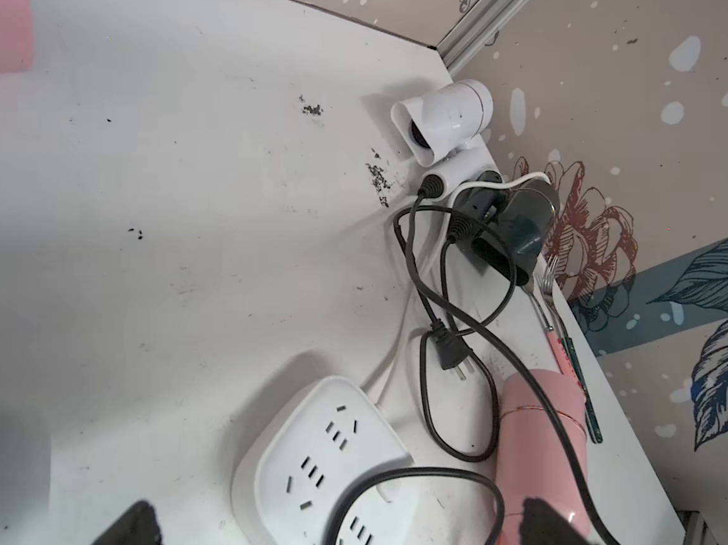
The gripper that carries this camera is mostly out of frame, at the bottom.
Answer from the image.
[request] How far is the fingertip position from the white power strip located at (328, 440), in inches? No need to be exact. Leave out the unit.
[reply] 6
